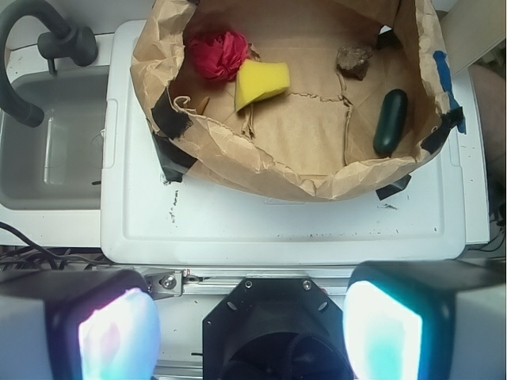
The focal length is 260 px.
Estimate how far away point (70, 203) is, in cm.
30.5
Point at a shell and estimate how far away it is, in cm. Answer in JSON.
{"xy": [203, 102], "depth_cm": 29.0}
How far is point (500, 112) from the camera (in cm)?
36.2
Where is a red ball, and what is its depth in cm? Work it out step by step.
Position in the image: (219, 54)
Endpoints: (188, 56), (249, 56)
Size in pixels = 249 - 188 = 61 px
Real size ~ 6.3 cm
Depth = focal length * real size / size in pixels = 260 * 6.3 / 61 = 26.9 cm
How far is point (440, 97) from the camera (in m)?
0.170
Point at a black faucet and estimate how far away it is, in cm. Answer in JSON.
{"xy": [79, 47], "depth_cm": 29.4}
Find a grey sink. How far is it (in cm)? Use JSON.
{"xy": [55, 158], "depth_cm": 32.2}
